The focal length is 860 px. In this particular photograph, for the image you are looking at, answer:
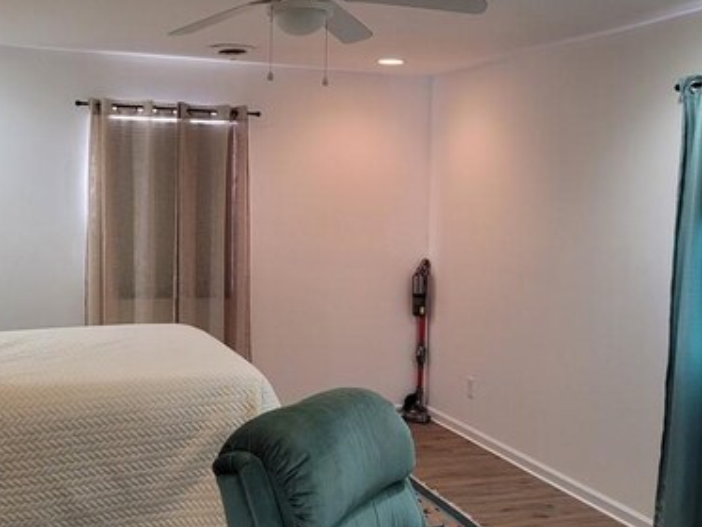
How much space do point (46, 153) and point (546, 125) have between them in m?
2.97

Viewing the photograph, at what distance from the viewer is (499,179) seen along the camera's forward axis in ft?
17.1

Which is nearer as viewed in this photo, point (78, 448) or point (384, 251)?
point (78, 448)

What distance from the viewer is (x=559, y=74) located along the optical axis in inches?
182

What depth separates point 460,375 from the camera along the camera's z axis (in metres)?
5.71

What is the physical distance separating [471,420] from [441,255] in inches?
44.9

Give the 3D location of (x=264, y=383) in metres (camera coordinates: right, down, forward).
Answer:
(-0.35, 0.48, 3.49)

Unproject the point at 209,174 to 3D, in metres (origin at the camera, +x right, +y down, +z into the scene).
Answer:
(-0.90, -0.57, 5.40)

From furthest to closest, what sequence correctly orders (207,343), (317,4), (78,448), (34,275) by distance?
(34,275) → (207,343) → (78,448) → (317,4)

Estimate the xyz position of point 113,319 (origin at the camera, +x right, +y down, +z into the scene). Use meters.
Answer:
(-1.45, 0.34, 5.22)

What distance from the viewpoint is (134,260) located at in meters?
5.27

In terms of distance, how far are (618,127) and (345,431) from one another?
2.62 meters

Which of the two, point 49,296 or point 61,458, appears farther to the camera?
point 49,296

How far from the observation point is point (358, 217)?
5897 mm

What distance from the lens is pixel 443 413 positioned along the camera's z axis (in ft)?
19.5

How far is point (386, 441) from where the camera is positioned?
7.82ft

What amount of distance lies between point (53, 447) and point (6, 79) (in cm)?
273

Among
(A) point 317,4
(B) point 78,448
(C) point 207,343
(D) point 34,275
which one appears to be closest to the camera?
(A) point 317,4

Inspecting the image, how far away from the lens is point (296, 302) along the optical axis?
228 inches

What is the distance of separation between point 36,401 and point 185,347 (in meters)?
0.86

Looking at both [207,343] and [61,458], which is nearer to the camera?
[61,458]

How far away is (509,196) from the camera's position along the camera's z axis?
513cm

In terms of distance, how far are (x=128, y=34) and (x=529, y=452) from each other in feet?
10.5
